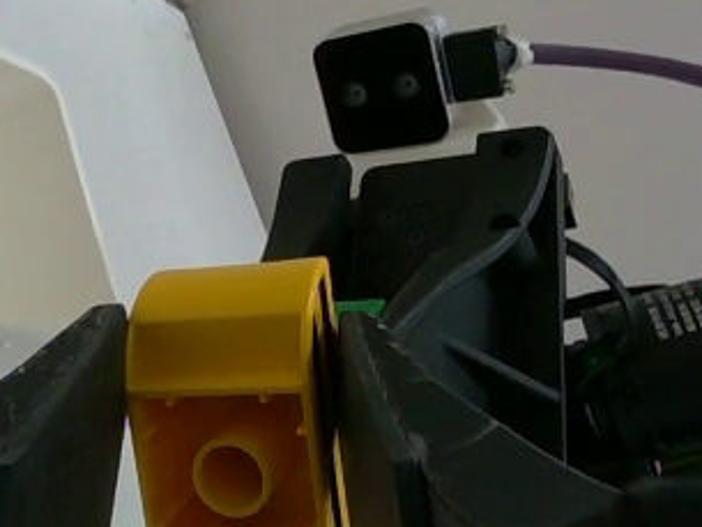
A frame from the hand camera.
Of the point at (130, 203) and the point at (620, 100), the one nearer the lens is the point at (130, 203).
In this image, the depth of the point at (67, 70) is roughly 63.1 cm.
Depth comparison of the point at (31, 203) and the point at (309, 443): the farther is the point at (31, 203).
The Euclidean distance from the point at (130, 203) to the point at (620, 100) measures 43.1 cm.
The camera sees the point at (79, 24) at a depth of 67.7 cm.
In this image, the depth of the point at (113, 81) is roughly 68.8 cm.
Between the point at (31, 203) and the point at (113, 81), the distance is 30.7 cm.
